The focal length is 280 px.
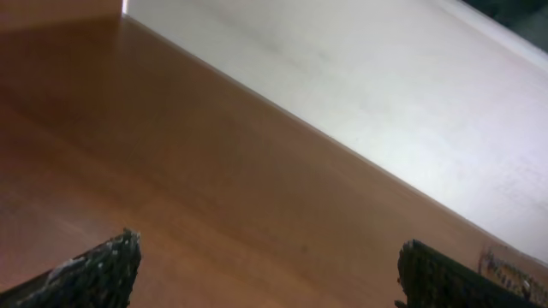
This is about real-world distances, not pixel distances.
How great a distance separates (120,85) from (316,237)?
47.0 centimetres

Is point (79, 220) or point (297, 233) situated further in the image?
point (297, 233)

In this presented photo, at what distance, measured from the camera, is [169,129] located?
0.513 m

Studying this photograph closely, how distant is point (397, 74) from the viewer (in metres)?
0.622

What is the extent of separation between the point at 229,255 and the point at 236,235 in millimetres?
35

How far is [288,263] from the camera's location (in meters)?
0.424

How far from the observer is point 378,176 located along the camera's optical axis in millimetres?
735

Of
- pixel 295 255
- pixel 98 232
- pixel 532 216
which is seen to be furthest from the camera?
pixel 532 216

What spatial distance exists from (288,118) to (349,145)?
0.180m

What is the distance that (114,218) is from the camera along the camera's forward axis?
350 millimetres

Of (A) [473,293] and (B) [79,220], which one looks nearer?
(A) [473,293]

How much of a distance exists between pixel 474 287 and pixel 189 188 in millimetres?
415

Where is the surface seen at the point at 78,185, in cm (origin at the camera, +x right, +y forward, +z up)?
(-25.6, 36.0, -4.0)

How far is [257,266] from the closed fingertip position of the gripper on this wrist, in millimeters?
327

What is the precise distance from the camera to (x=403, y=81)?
62.4 centimetres

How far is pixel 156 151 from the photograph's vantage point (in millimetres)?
460

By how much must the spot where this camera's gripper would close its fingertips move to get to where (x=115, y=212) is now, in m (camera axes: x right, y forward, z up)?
(-0.204, 0.261, -0.041)

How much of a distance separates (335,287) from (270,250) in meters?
0.118

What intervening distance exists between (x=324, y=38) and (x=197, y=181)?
0.424 m

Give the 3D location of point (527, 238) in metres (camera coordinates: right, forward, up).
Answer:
(0.680, 0.739, -0.224)

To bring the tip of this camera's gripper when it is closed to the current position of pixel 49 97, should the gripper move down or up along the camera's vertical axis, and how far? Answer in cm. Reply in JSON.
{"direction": "up", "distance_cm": 12.4}

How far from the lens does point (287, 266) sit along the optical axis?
41.8cm

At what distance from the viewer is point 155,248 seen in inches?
13.65

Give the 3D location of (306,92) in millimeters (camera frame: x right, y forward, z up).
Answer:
(82, 702, 156)

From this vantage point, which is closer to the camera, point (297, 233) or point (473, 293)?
point (473, 293)

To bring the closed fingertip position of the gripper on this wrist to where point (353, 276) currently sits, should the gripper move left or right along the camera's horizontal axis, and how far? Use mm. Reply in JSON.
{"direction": "right", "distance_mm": 132}

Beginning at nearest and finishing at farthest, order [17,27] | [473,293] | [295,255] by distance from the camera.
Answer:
1. [473,293]
2. [295,255]
3. [17,27]
